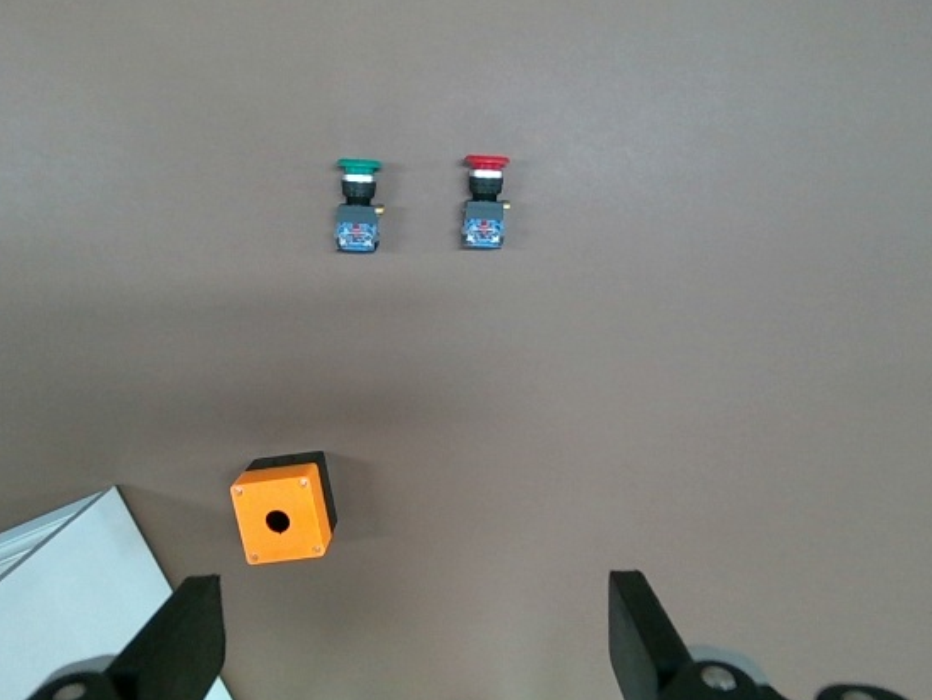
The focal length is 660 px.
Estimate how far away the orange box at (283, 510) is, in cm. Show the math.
Actual size ≈ 9.7 cm
Edges: (276, 456), (291, 560)
Apparent size = √((291 - 276)² + (560 - 456)²) = 105 px
Depth = focal length × actual size / apparent size = 660 × 9.7 / 105 = 61.0 cm
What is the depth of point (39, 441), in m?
0.64
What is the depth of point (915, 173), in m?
0.57
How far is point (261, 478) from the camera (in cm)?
58.6
